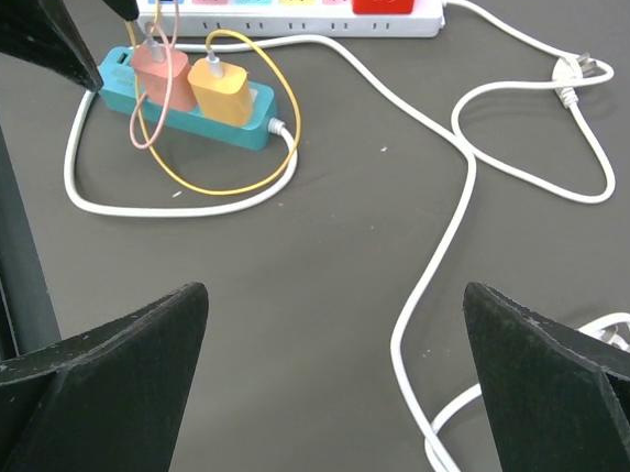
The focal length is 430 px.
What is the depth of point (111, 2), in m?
0.320
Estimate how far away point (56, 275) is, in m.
0.338
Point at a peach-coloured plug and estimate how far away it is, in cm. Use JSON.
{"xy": [151, 72], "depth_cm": 32.9}
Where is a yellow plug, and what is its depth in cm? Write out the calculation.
Position in the image: (219, 83)
Edges: (188, 75), (251, 105)
Apparent span = sqrt((251 - 188)^2 + (105 - 75)^2) = 70 px
Physical span ≈ 5.2 cm
Distance = focal length * physical span / apparent span = 430 * 5.2 / 70 = 31.9 cm
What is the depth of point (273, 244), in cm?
35.5
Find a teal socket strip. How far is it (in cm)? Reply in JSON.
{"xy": [117, 72], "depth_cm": 37.7}
